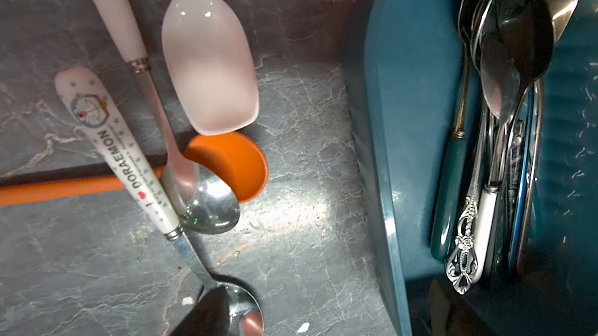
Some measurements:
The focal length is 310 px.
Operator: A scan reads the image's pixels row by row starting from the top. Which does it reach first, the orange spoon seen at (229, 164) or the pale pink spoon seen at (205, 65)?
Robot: the pale pink spoon
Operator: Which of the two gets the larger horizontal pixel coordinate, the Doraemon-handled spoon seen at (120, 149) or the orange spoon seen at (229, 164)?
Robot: the orange spoon
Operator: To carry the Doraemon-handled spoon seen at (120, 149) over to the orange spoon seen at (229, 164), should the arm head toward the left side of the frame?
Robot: no
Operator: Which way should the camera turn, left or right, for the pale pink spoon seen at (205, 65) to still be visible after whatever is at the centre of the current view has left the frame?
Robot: left
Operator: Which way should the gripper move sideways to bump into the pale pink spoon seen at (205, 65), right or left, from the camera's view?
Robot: left
